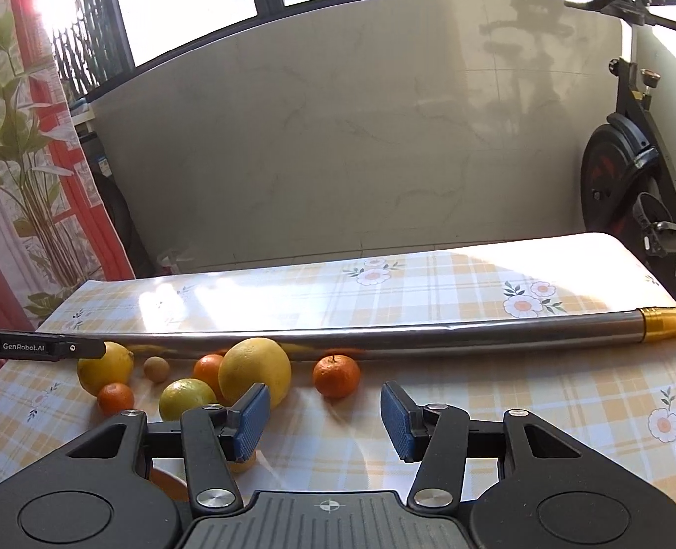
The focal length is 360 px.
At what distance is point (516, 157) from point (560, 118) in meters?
0.246

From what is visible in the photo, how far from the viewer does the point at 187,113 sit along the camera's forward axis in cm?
134.5

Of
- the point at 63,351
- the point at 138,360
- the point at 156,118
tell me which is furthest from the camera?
the point at 156,118

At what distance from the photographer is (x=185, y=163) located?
1.463m

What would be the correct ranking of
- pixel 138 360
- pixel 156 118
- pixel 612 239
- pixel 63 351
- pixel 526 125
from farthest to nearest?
pixel 156 118, pixel 526 125, pixel 612 239, pixel 138 360, pixel 63 351

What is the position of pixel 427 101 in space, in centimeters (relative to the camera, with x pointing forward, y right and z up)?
(118.8, 31.7, 61.7)

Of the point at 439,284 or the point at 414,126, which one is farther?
the point at 414,126

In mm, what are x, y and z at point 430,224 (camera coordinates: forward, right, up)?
(1418, 363, 201)

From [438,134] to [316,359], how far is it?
1.161 m

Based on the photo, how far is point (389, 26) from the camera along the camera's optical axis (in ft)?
3.498

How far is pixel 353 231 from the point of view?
149.3 cm

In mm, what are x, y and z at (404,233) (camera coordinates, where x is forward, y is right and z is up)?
(1459, 266, 163)

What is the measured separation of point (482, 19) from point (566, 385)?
1.275 meters

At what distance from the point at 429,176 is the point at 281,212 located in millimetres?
612

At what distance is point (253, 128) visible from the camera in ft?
4.411

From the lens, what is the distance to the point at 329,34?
1114 mm

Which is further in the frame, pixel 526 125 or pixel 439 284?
pixel 526 125

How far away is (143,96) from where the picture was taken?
1.323 m

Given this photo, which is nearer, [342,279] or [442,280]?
[442,280]

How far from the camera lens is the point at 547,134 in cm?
114.6

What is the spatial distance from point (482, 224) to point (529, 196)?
22.6 centimetres

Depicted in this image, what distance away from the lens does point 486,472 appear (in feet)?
0.631

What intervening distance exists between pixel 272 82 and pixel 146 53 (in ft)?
2.469
